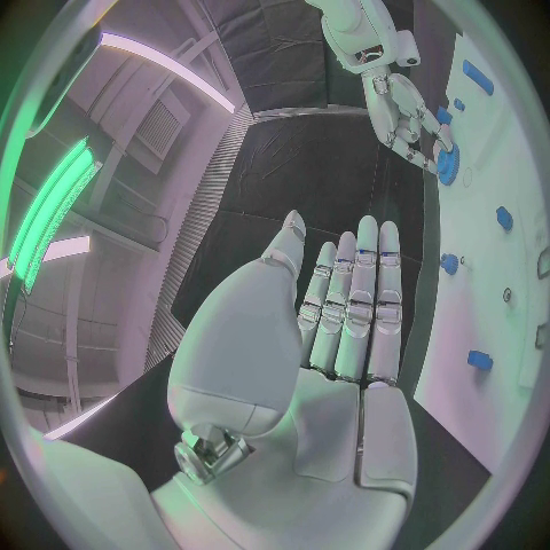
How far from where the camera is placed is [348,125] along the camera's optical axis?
0.77 meters

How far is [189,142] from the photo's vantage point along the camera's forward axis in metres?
1.34

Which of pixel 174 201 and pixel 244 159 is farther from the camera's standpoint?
pixel 174 201

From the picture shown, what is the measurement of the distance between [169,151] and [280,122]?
130.4cm

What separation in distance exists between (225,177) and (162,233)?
2.730 ft

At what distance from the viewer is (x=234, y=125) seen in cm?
129.4

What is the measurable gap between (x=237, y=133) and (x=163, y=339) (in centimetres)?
165.9

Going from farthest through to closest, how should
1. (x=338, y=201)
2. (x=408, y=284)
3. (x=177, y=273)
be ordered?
(x=177, y=273) > (x=338, y=201) > (x=408, y=284)

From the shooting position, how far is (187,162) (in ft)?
4.39

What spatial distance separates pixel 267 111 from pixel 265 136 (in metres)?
0.29

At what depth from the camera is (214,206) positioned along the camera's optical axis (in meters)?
1.10

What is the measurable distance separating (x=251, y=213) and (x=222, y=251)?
0.27 meters

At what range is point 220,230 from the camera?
1008 millimetres

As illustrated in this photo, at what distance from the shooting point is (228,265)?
916mm

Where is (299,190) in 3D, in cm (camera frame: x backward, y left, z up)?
(-81.6, -12.7, 39.2)

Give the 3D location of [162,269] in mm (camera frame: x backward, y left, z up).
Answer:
(-1262, 1115, 60)

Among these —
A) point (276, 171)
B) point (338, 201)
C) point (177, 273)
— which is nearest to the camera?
point (338, 201)

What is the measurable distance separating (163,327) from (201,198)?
0.97 m

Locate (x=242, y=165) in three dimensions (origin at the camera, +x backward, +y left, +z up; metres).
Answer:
(-1.063, 0.268, 0.693)

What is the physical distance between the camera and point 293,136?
91.4 cm

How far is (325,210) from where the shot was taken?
73.4 centimetres

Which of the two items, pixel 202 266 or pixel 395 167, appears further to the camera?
pixel 202 266

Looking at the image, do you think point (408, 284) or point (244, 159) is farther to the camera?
point (244, 159)
